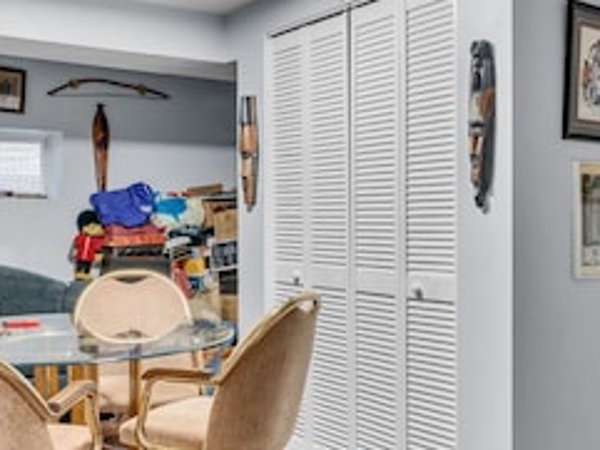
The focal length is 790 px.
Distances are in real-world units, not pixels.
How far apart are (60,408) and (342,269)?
1.63m

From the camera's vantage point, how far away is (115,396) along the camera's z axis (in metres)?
3.57

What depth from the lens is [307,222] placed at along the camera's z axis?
3.83m

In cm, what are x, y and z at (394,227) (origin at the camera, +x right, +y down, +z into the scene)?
(39, 1, 334)

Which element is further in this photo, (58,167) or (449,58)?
(58,167)

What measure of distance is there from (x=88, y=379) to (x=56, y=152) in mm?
2674

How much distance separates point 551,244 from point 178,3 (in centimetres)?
233

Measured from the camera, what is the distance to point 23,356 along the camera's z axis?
8.94 ft

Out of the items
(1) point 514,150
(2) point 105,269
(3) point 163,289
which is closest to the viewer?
(1) point 514,150

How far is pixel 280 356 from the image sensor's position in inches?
101

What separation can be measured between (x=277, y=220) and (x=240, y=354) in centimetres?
161

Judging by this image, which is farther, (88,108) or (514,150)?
(88,108)

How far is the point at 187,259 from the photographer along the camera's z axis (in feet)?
17.1

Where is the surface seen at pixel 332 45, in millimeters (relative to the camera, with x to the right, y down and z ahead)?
(142, -833, 3660)

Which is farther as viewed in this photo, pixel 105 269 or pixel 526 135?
pixel 105 269

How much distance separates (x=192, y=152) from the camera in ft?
18.6

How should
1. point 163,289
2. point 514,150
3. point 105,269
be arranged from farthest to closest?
point 105,269, point 163,289, point 514,150

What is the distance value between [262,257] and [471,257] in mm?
1404

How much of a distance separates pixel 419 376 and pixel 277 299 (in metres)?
1.03

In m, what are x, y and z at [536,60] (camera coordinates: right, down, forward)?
(0.85, -0.59, 2.90)

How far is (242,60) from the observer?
4.26 m

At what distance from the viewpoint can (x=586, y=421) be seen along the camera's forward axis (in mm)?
3094

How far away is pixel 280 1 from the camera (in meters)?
3.97
